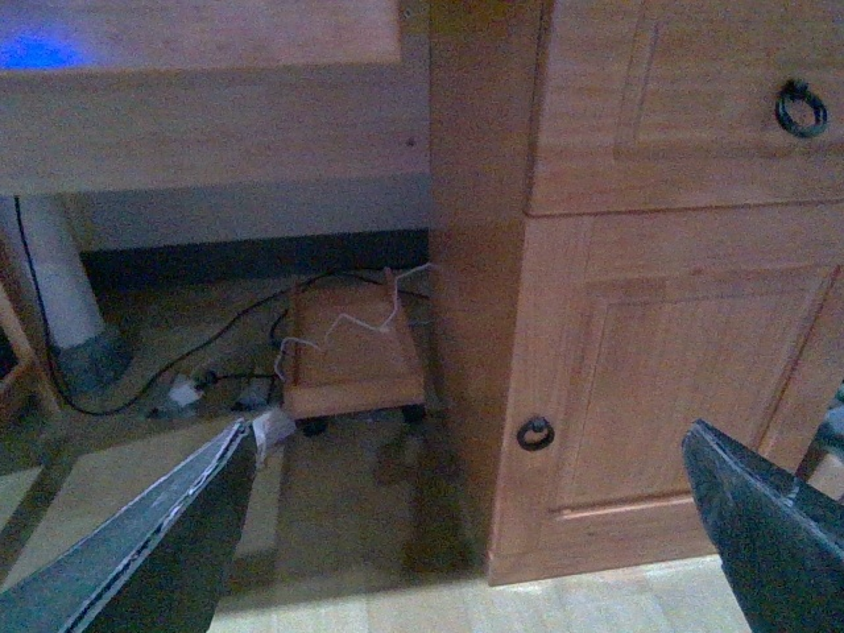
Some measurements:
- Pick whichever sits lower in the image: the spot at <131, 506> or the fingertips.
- The spot at <131, 506>
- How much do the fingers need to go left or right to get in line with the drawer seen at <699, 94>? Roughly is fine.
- Right: 20 centimetres
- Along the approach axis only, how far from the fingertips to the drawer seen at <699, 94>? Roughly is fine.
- Approximately 36 centimetres
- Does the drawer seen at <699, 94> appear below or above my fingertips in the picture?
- Above
